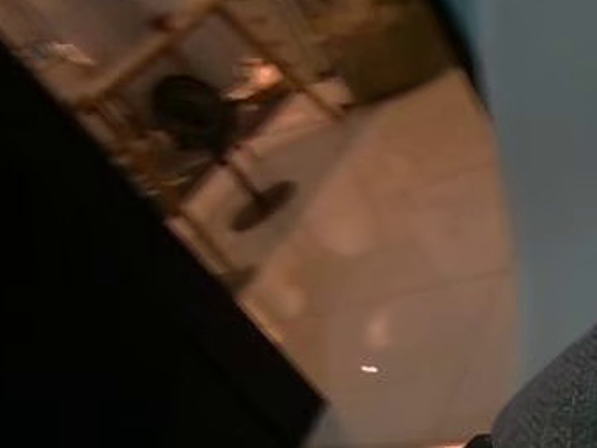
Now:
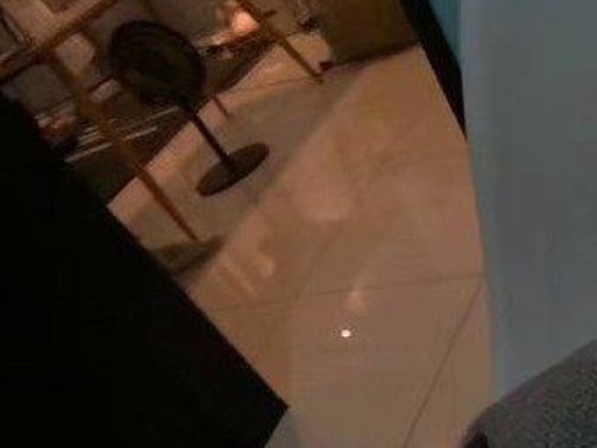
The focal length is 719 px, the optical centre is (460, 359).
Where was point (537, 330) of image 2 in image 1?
[546, 264]
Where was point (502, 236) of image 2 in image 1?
[515, 190]
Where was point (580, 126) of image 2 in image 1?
[569, 98]
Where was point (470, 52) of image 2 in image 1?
[484, 48]
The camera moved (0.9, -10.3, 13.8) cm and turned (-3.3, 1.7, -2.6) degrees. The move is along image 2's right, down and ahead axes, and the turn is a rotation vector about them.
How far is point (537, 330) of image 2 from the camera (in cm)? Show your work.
In image 1: (546, 264)
Lens distortion: small
With the camera's turn undone = (546, 264) rotated by (3.3, -1.7, 2.6) degrees = (530, 225)
Disparity in y = 225 - 330 = -105 px
Pixels from centre = 225 - 359 = -134 px
Depth = (focal length × move down - pixels from centre × move ahead) / disparity = (719 × (-10.3) - (-134) × 13.8) / (-105) = (-7405.7 - (-1849.2)) / (-105) = -5556.5 / (-105) = 52.9 cm
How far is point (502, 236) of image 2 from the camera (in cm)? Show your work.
In image 1: (515, 190)
Lens distortion: small
With the camera's turn undone = (515, 190) rotated by (3.3, -1.7, 2.6) degrees = (503, 148)
Disparity in y = 148 - 236 = -88 px
Pixels from centre = 148 - 359 = -211 px
Depth = (focal length × move down - pixels from centre × move ahead) / disparity = (719 × (-10.3) - (-211) × 13.8) / (-88) = (-7405.7 - (-2911.8)) / (-88) = -4493.9 / (-88) = 51.1 cm
